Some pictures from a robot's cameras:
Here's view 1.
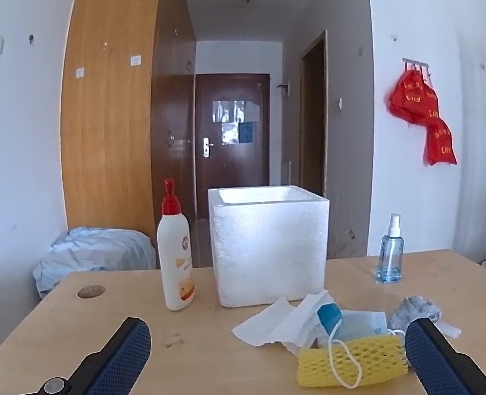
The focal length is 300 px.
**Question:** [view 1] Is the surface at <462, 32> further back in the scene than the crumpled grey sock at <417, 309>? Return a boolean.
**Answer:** True

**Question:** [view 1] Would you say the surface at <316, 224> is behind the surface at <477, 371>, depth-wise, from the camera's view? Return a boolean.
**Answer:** True

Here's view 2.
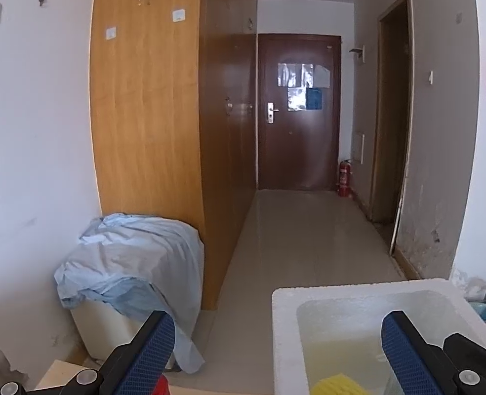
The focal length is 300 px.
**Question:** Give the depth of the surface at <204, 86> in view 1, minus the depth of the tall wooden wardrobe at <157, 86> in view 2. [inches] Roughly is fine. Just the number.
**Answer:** 106

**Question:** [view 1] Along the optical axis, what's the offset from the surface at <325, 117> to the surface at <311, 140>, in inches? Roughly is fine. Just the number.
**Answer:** 26

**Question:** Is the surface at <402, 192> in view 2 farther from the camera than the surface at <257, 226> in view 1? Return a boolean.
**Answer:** True

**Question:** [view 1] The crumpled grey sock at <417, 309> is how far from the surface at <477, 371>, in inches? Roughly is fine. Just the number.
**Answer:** 14

